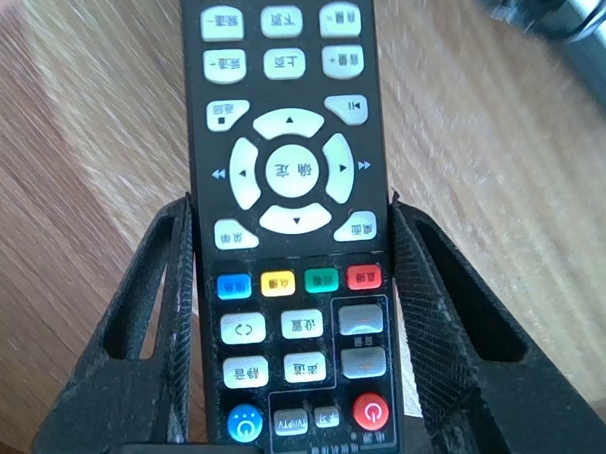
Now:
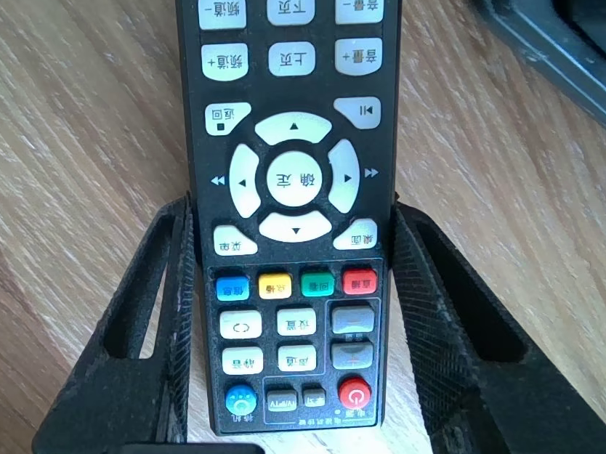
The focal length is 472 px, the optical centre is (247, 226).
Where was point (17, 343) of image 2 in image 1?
[46, 256]
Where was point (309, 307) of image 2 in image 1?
moved
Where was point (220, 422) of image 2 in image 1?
hidden
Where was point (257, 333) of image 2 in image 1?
moved
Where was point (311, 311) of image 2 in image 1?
moved
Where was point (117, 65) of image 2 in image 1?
out of view
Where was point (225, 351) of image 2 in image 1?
moved
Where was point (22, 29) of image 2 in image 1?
out of view
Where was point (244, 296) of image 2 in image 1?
moved
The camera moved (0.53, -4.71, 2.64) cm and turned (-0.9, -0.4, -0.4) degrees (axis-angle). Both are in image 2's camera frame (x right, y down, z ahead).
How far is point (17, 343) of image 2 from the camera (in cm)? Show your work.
Match in image 1: (46, 256)
Lens distortion: small
With the camera's turn undone = (46, 256) rotated by (0.9, 0.4, 0.4) degrees = (50, 247)
Parallax in y = 247 - 343 = -96 px
Pixels from centre = 247 - 226 = 21 px
Depth = (focal length * move down - pixels from centre * move ahead) / parallax = (472 * (-4.71) - 21 * 2.64) / (-96) = (-2223.12 - 55.44) / (-96) = -2278.56 / (-96) = 23.7 cm
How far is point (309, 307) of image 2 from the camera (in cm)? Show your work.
Match in image 1: it moved, so can't triangulate
Depth ~ 10.6 cm
